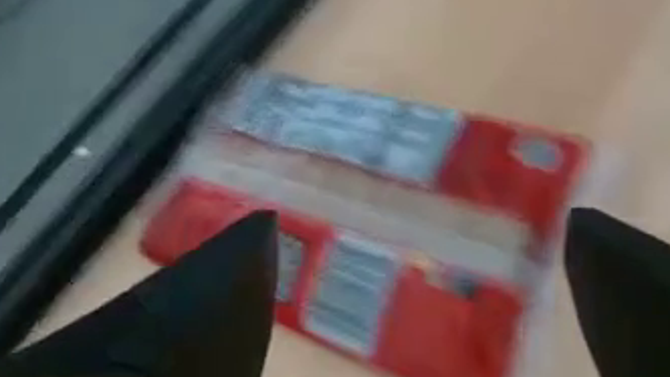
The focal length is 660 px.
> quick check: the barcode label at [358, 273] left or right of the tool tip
left
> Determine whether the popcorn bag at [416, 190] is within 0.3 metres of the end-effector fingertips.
Yes
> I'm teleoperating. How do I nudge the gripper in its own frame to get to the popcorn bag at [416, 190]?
0.008 metres to the right, 0.048 metres down and 0.129 metres forward
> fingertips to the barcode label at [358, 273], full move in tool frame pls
0.013 metres to the left, 0.072 metres down and 0.109 metres forward
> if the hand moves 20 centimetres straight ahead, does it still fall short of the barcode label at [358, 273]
No
